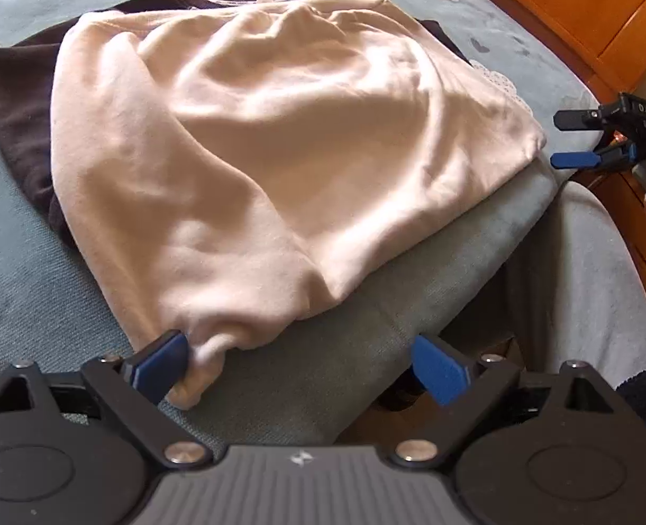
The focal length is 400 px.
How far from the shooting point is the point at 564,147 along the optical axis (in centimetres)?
43.9

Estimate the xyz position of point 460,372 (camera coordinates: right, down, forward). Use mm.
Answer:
(39, 32, 104)

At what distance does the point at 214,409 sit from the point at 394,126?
21.9 centimetres

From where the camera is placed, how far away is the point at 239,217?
173mm

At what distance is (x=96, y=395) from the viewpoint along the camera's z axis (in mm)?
74

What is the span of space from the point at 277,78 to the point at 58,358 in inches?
7.91

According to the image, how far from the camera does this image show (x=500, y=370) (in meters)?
0.09

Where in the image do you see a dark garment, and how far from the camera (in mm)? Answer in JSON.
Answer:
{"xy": [14, 98], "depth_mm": 158}

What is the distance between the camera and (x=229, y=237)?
16.8 cm

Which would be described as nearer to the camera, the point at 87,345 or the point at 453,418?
the point at 453,418

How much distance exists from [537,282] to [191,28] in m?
0.40

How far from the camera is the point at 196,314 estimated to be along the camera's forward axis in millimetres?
143

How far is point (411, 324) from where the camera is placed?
0.22 m

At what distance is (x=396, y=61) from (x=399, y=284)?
0.21 metres

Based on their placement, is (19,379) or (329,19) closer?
(19,379)

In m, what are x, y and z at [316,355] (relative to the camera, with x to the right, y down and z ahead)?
(-0.003, 0.045, 0.183)

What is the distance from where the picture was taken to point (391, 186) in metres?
0.24
